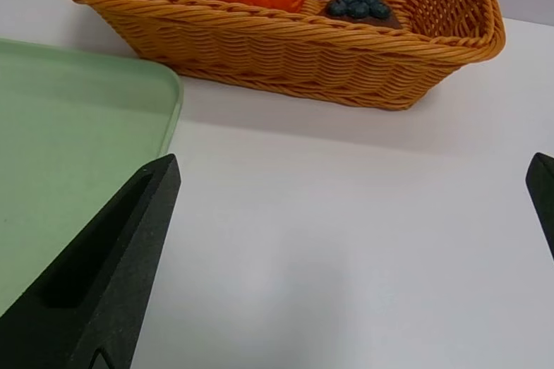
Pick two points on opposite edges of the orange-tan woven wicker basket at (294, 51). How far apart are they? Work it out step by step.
Physical span ≈ 26.8 cm
Edges: (105, 21), (502, 21)
Span in the image = 502 − 105 = 397 px
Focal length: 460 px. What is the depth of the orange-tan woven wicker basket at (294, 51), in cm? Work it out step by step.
Distance from the camera = focal length × physical span ÷ span in the image = 460 × 26.8 ÷ 397 = 31.1 cm
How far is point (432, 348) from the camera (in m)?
0.260
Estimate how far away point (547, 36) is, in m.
0.477
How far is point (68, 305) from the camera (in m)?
0.082
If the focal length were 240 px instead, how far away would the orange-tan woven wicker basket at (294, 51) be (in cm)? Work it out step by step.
Distance from the camera = focal length × physical span ÷ span in the image = 240 × 26.8 ÷ 397 = 16.2 cm
